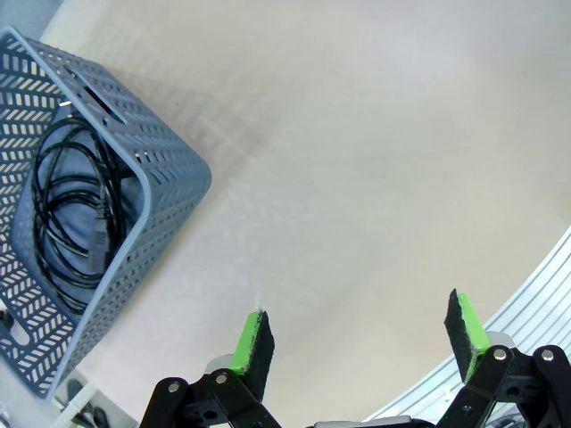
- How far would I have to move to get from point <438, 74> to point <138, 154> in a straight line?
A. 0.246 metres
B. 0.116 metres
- A. 0.246 metres
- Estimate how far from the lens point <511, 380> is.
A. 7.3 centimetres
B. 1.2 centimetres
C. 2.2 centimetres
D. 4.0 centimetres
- A. 7.3 centimetres
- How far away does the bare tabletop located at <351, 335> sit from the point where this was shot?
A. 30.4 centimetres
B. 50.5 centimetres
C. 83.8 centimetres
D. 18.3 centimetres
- A. 30.4 centimetres
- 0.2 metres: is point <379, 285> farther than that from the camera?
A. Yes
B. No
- A. Yes
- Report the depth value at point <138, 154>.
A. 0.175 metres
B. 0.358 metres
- A. 0.175 metres
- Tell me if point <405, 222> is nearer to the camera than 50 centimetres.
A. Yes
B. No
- A. Yes
